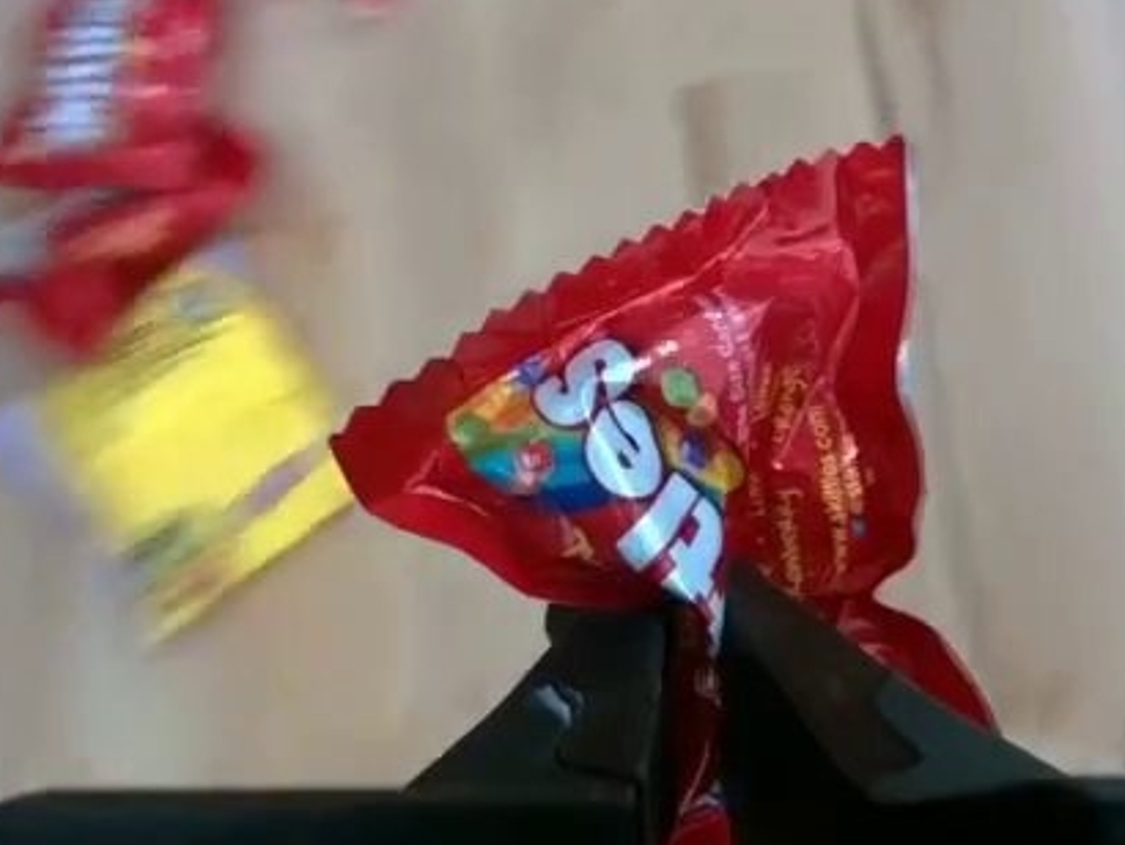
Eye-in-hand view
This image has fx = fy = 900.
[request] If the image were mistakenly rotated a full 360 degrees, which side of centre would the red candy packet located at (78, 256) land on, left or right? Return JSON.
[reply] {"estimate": "left"}
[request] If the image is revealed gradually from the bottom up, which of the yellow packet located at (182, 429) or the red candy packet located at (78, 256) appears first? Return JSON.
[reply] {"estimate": "the yellow packet"}
